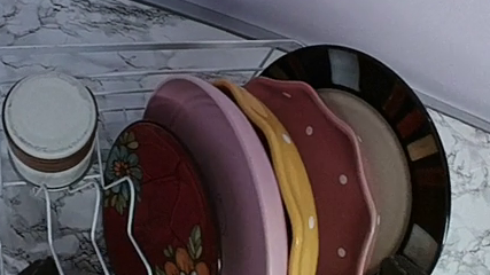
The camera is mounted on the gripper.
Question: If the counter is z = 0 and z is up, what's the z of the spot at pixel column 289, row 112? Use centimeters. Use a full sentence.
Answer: The spot at pixel column 289, row 112 is 15.0cm above the counter.

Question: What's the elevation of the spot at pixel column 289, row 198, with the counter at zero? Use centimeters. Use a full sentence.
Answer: Relative to the counter, the height of the spot at pixel column 289, row 198 is 20.0cm.

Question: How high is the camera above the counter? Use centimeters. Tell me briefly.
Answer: The camera is 36.5cm above the counter.

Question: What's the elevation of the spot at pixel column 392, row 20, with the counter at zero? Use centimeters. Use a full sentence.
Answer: Measured up from the counter, the spot at pixel column 392, row 20 is at 9.4cm.

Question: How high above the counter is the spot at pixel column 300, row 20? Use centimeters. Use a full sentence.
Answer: The spot at pixel column 300, row 20 is 2.7cm above the counter.

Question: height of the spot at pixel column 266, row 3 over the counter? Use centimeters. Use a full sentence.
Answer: Relative to the counter, the height of the spot at pixel column 266, row 3 is 3.4cm.

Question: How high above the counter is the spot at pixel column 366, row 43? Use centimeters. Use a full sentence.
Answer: Relative to the counter, the height of the spot at pixel column 366, row 43 is 3.7cm.

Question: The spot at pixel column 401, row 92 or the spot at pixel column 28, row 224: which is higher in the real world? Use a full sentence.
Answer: Of the spot at pixel column 401, row 92 and the spot at pixel column 28, row 224, the spot at pixel column 401, row 92 is higher.

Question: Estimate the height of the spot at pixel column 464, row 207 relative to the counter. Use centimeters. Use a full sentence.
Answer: Measured up from the counter, the spot at pixel column 464, row 207 is at 0.0cm.

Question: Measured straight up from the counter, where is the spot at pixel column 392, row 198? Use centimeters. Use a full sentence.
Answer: The spot at pixel column 392, row 198 is 18.1cm above the counter.

